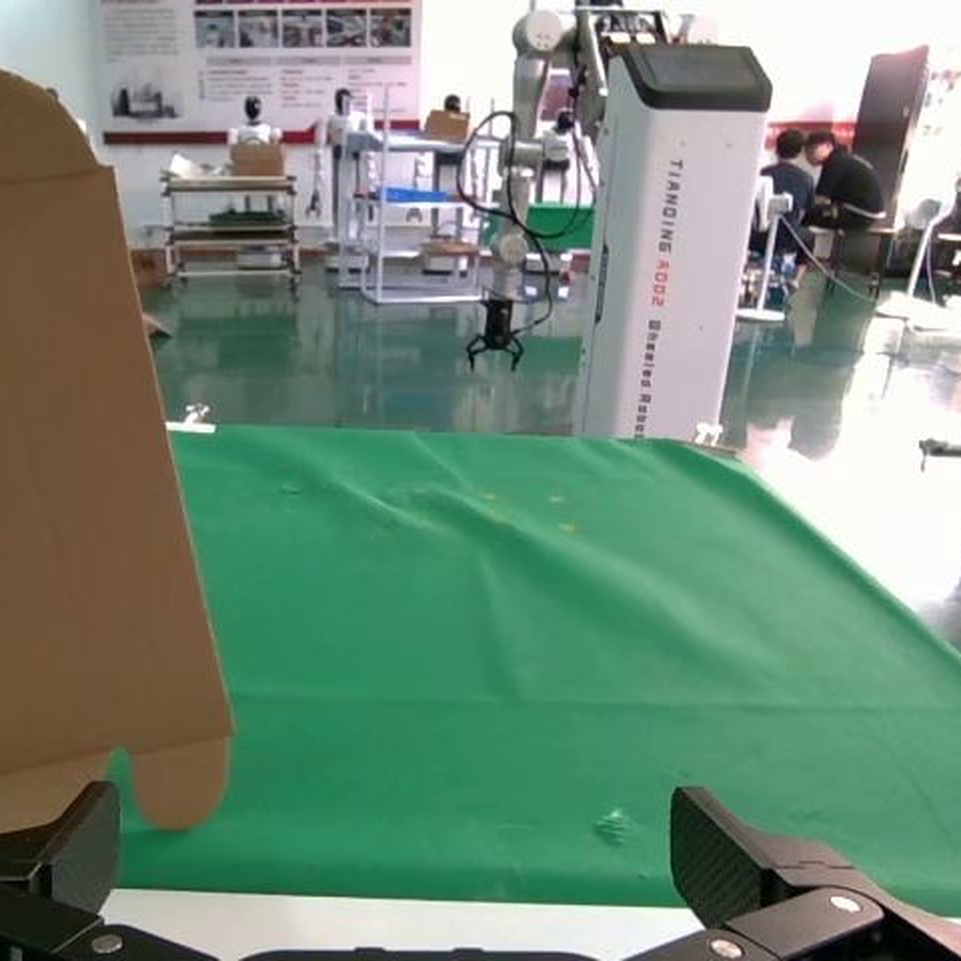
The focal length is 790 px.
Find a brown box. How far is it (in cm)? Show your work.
Pixel: (253, 159)
Edges: (233, 160), (285, 160)
Apparent size = 285 − 233 = 52 px
True size ≈ 34.4 cm
Depth = focal length × true size / apparent size = 790 × 34.4 / 52 = 522.6 cm
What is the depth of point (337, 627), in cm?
49.9
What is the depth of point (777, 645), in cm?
49.4
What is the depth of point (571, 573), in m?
0.574
